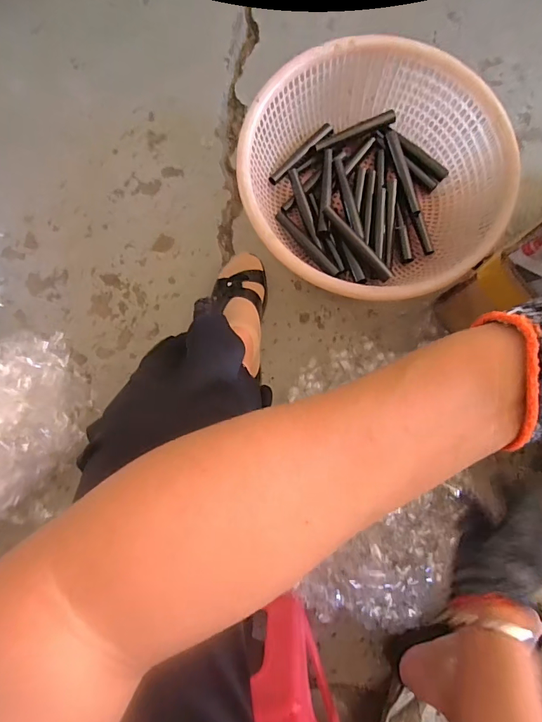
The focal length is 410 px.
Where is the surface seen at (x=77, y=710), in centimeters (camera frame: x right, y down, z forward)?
(-6.1, 11.1, 12.9)

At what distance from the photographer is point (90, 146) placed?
0.719 metres

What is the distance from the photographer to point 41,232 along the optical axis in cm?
69.8

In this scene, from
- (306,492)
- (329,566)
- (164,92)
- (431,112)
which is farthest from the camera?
(164,92)

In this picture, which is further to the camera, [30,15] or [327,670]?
[30,15]

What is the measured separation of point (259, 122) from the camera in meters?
0.615

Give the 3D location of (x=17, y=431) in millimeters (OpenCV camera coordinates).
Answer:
(-326, 91, 522)

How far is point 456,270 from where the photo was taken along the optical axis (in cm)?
56.0

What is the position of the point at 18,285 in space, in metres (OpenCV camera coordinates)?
(-0.424, -0.127, 0.682)

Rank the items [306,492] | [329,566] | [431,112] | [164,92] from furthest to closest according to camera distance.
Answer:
[164,92] → [431,112] → [329,566] → [306,492]

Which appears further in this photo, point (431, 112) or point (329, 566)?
point (431, 112)

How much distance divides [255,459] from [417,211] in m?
0.640

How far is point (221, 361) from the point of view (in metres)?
0.305

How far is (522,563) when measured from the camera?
35.4 centimetres

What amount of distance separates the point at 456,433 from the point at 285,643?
1.370 feet

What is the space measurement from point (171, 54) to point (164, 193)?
0.910ft

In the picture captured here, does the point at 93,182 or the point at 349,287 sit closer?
the point at 349,287

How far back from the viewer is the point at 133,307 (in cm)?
68.8

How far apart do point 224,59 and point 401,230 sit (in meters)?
0.460

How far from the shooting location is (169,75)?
2.450 feet

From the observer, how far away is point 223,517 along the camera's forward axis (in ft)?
0.489

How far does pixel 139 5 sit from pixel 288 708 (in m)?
1.088
